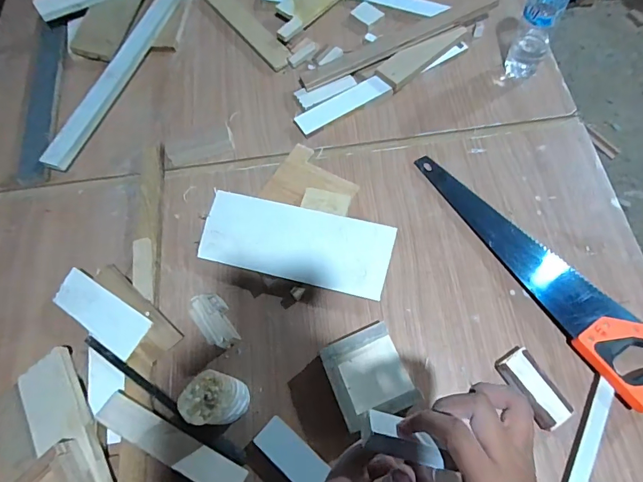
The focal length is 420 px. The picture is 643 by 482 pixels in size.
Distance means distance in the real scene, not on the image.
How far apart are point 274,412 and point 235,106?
1.931 ft

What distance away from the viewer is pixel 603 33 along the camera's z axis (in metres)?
1.92

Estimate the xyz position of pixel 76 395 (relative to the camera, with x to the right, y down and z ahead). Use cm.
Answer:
(-35.1, 22.3, 62.7)

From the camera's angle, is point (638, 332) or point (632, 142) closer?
point (638, 332)

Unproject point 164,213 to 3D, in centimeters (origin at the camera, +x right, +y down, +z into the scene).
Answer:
(-27.9, -5.0, 76.6)

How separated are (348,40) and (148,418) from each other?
809 millimetres

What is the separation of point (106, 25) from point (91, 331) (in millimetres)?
697

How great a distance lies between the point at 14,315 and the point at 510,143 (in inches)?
35.96

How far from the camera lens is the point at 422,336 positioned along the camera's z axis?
63.4 centimetres

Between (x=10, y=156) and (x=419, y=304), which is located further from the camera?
(x=10, y=156)

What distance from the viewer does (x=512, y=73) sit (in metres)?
0.83

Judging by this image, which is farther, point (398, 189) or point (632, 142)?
point (632, 142)

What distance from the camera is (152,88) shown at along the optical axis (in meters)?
0.88

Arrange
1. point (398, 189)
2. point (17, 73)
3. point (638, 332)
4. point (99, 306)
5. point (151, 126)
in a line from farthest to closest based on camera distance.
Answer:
1. point (17, 73)
2. point (151, 126)
3. point (398, 189)
4. point (99, 306)
5. point (638, 332)

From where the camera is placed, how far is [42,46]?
0.96m

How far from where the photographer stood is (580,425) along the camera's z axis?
551 millimetres

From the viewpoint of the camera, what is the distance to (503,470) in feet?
0.90

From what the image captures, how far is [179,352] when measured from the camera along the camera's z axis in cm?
66.3

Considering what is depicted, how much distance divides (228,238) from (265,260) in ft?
0.24

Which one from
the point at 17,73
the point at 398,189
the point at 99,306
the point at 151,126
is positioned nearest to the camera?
the point at 99,306

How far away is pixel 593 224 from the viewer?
26.81 inches

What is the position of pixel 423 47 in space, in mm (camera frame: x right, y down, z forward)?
(209, -395, 834)

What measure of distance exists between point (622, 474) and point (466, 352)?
0.25 meters
